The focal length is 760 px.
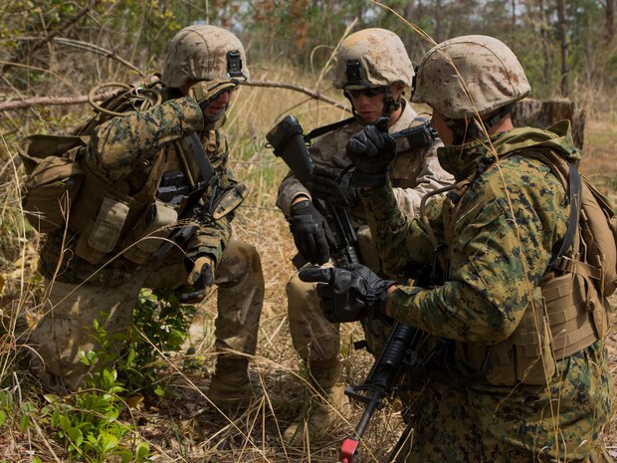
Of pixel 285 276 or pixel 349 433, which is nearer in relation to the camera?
pixel 349 433

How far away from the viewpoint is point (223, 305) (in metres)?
3.84

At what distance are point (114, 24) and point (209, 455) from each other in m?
5.19

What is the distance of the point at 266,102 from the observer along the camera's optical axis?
8194 millimetres

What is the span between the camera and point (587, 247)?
7.95ft

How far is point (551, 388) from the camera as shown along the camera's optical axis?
246cm

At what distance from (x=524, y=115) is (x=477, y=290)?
373 centimetres

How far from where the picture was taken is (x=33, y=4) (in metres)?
5.73

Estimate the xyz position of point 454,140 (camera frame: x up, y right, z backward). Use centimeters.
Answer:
(31, 49, -257)

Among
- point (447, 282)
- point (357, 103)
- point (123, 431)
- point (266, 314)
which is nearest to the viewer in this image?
point (447, 282)

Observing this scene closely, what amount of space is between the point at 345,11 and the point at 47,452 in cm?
1035

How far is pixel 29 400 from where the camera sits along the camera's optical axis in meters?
3.29

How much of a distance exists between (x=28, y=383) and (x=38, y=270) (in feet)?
2.12

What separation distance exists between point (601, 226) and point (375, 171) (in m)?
0.80

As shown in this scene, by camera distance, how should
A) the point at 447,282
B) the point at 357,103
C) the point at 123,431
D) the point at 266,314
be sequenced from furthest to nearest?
1. the point at 266,314
2. the point at 357,103
3. the point at 123,431
4. the point at 447,282

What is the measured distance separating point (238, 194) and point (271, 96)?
14.9 ft

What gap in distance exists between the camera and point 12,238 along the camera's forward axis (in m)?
4.79

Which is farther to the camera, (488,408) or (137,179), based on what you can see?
(137,179)

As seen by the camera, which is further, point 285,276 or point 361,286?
point 285,276

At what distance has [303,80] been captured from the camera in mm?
10314

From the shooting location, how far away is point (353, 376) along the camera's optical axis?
13.0ft

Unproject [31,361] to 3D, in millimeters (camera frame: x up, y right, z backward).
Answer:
(-619, -1316, -3639)

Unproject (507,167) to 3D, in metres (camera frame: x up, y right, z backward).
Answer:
(0.20, 0.61, -2.33)
